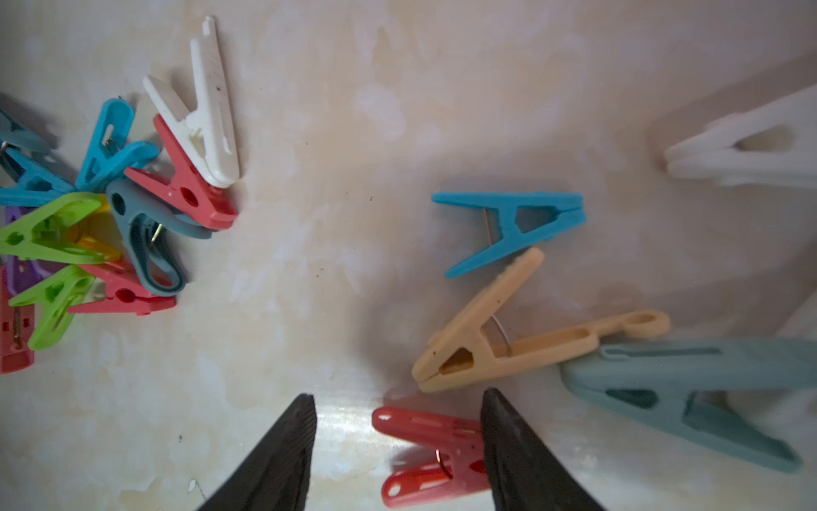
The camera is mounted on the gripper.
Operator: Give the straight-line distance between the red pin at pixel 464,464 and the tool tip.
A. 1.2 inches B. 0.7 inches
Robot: A
